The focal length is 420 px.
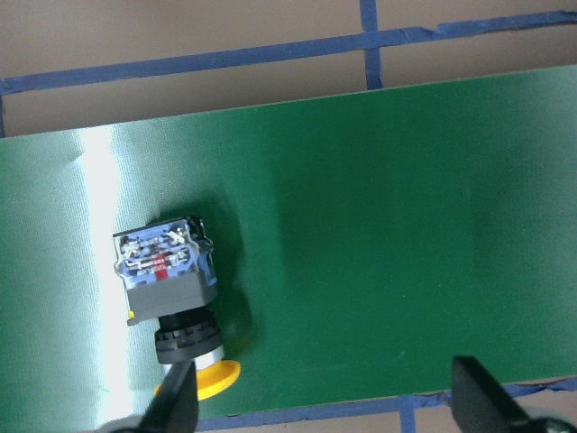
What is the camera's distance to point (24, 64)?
26.6 cm

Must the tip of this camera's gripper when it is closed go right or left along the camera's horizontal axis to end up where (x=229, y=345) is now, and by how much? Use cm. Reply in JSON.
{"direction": "left", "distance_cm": 4.3}

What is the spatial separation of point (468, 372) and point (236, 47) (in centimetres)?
22.2

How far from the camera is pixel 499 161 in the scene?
203mm

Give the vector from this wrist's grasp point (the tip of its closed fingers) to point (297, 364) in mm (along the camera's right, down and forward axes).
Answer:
(-8, 17, 51)

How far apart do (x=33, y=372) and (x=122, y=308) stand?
0.189 ft

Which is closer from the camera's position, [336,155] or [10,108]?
[336,155]

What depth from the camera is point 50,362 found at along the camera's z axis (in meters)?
0.214

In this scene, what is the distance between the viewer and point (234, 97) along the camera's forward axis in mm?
267

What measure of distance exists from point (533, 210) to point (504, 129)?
0.139 ft

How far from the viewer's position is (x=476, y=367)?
134 mm

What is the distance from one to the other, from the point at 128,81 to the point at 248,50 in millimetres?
79

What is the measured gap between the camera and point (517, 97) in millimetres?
199

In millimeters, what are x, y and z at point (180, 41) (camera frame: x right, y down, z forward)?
(-69, -110, 264)

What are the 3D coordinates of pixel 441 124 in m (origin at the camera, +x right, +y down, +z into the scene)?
(0.072, -0.044, 0.201)

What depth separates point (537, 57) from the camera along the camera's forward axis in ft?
0.861

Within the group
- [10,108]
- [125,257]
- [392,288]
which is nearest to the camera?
[125,257]

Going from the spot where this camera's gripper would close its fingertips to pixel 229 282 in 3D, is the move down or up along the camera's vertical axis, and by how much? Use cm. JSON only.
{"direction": "up", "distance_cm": 2.4}

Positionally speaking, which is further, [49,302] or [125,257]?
[49,302]

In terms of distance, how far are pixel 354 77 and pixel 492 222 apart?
0.123 metres

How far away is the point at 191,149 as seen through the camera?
0.669 ft

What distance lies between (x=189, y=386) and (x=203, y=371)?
5.8 cm

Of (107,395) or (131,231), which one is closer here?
(131,231)

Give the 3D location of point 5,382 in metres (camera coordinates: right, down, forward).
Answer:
(-0.147, 0.086, 0.215)

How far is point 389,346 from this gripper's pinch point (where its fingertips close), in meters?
0.063

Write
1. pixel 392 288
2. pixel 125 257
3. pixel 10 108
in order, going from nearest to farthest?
1. pixel 125 257
2. pixel 392 288
3. pixel 10 108

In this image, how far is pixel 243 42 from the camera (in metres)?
0.263
